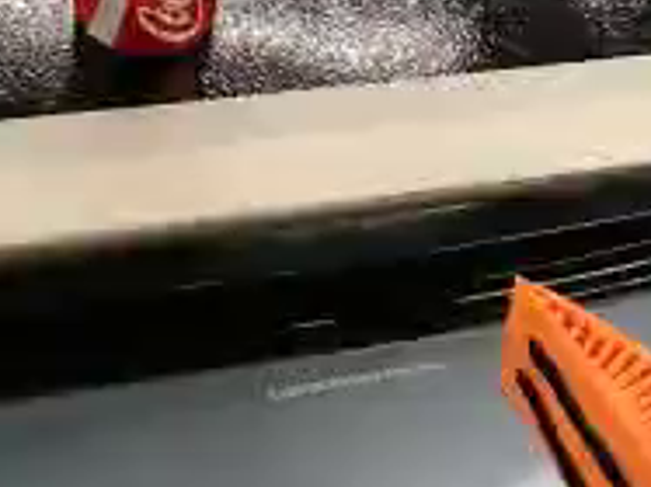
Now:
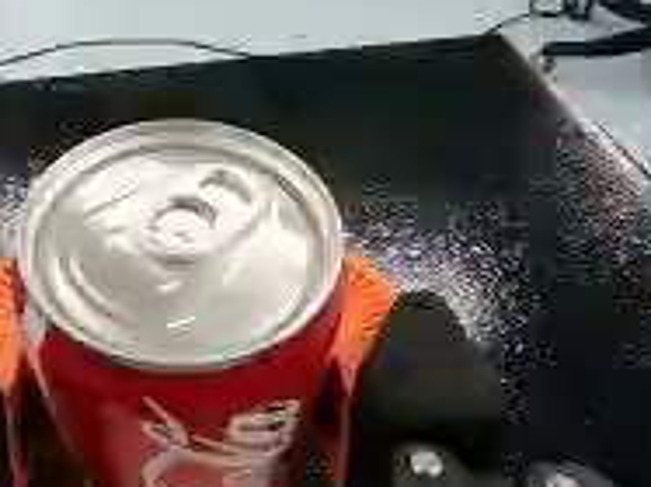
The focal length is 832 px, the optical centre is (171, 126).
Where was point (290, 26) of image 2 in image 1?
out of view
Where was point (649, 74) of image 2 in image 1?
out of view
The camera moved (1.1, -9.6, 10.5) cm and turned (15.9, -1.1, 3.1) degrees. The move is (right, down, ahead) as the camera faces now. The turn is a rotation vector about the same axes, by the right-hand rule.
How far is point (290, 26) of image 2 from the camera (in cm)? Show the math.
Match in image 1: out of view, so can't triangulate
Depth by eye ≈ 211.2 cm
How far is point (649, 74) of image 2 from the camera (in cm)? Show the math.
Match in image 1: out of view, so can't triangulate
Depth by eye ≈ 195.6 cm
